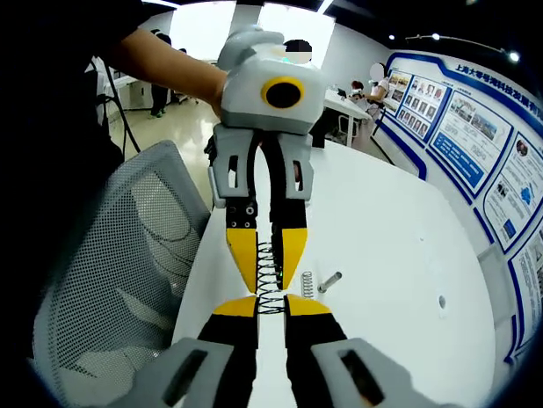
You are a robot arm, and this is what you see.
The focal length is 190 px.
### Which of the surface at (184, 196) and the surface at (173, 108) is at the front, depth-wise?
That's the surface at (184, 196).

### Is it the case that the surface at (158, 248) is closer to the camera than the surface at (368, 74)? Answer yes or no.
Yes

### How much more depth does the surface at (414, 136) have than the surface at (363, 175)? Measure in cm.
Close to 164.6 centimetres.

